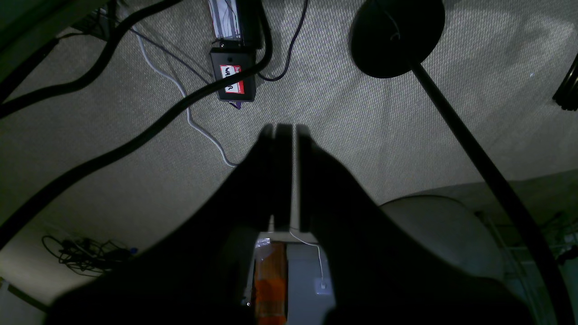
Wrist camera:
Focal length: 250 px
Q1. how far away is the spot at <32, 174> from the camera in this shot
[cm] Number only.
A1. 96.3

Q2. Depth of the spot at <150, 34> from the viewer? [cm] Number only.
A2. 59.5

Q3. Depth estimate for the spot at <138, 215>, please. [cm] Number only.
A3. 116.8

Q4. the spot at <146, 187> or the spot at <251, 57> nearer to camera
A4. spot at <251, 57>

